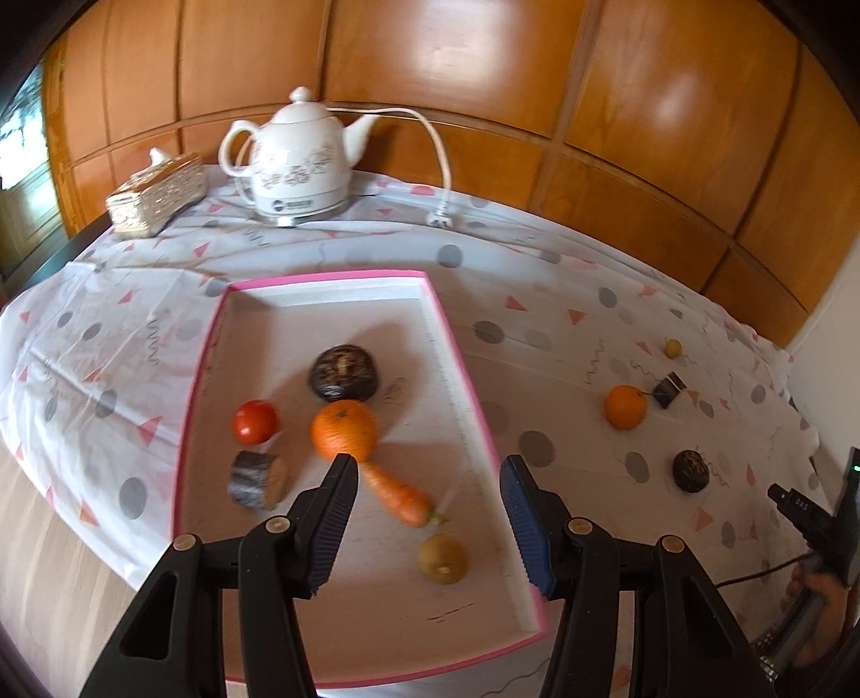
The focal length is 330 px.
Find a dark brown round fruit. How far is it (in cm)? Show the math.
Pixel: (342, 371)
Opposite edges: (310, 374), (376, 371)
Size in the image = √((376 − 310)² + (374 − 371)²) = 66 px
Actual size ≈ 4.6 cm
Depth = focal length × actual size ÷ size in the image = 330 × 4.6 ÷ 66 = 23.0 cm
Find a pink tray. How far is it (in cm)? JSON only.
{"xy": [380, 624], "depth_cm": 13.9}
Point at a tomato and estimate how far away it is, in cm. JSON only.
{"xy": [255, 422], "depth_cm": 18.2}
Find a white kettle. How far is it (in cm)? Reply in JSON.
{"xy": [302, 153], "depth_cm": 32.6}
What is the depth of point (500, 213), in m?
0.463
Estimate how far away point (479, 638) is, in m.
0.139
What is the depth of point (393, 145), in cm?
43.5
